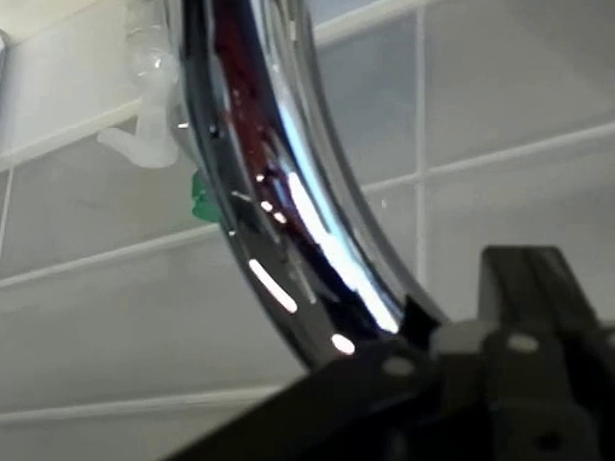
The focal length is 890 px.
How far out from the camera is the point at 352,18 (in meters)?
0.511

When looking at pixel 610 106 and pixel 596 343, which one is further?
pixel 610 106

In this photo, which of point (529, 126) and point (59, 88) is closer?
point (529, 126)

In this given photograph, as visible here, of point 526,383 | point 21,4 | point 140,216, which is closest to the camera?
point 526,383

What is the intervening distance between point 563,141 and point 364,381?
1.039ft

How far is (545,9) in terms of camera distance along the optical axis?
0.429m

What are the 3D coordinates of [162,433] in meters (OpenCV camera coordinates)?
(-0.087, 0.123, 0.543)

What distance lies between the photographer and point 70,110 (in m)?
0.686

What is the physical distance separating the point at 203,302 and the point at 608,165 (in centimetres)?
26.3

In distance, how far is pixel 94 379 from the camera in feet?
1.975

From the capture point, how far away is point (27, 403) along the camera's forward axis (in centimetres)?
64.9

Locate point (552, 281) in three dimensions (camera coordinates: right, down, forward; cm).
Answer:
(4.2, 0.9, 14.9)

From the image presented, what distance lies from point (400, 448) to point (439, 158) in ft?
1.131

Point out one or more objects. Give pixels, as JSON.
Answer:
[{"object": "faucet tube", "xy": [243, 95]}]

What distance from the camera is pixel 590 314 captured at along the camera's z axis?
13.8cm

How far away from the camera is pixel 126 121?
2.106ft

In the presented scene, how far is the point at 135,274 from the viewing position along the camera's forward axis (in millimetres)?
599

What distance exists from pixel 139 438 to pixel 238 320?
0.105 m
